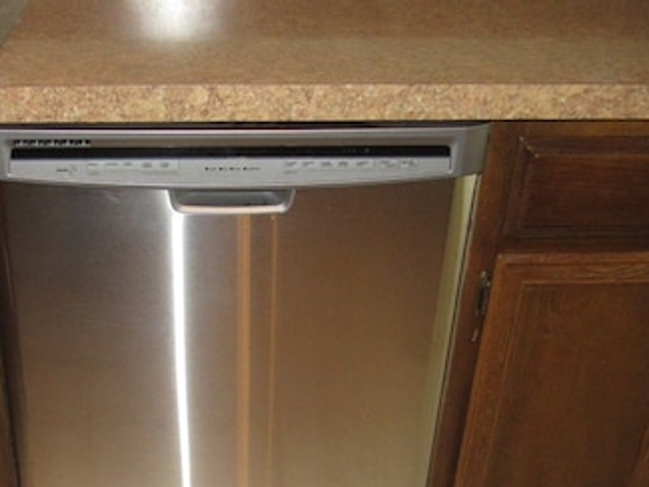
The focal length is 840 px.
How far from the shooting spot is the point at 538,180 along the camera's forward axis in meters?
1.14

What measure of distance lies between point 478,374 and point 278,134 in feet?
1.58

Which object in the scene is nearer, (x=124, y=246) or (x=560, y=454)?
(x=124, y=246)

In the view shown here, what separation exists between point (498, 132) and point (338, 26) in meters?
0.33

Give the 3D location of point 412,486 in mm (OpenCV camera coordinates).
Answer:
(136, 379, 1312)

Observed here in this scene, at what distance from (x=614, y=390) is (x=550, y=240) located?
285 millimetres

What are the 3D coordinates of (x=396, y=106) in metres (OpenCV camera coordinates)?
(0.08, -0.16, 1.06)

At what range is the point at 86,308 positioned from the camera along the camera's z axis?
1.08 meters

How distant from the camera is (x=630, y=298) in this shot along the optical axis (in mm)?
1240

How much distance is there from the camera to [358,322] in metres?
1.16

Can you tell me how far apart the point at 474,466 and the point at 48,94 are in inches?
33.0

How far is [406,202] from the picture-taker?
3.59 feet

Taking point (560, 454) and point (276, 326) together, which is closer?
point (276, 326)

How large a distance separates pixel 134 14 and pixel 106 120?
15.0 inches

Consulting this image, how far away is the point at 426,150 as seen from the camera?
1.09 m

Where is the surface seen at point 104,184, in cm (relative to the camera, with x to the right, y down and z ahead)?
(-27, -7, 100)

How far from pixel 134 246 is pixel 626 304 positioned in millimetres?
693

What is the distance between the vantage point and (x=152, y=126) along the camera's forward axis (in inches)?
40.3

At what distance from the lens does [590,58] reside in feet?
3.94

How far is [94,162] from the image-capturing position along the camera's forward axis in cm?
100
